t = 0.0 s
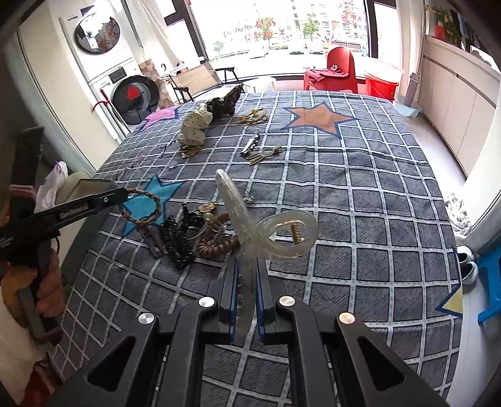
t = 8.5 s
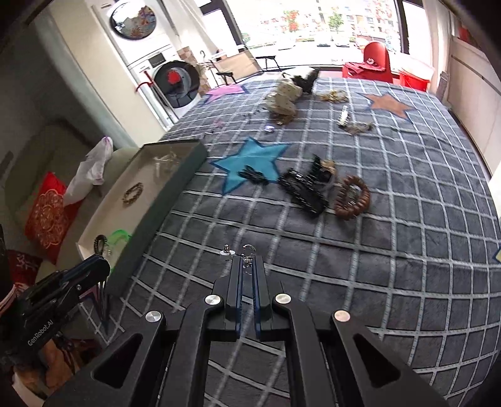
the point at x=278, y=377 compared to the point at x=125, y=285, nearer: the point at x=278, y=377
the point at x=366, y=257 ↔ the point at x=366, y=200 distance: 0.06 m
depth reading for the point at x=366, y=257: 0.16 m
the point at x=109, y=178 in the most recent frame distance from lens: 0.59 m
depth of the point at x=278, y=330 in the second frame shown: 0.07 m
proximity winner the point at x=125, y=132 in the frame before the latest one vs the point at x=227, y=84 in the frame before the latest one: the point at x=125, y=132 in the frame before the latest one
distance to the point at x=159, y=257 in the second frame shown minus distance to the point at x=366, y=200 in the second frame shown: 0.07 m
